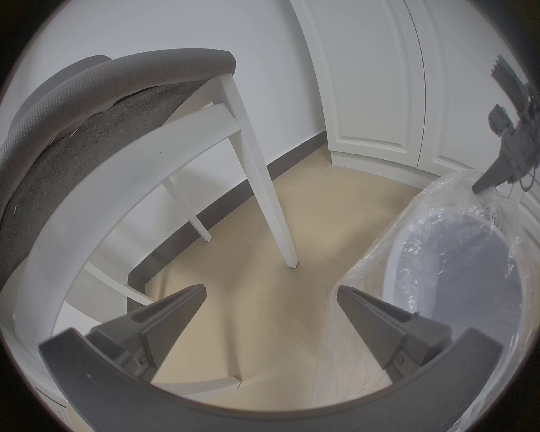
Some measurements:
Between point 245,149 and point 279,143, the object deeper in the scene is point 279,143.
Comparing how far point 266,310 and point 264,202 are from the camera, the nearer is point 264,202.
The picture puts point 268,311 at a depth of 32 cm.
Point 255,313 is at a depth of 32 cm.
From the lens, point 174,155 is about 10 cm away.
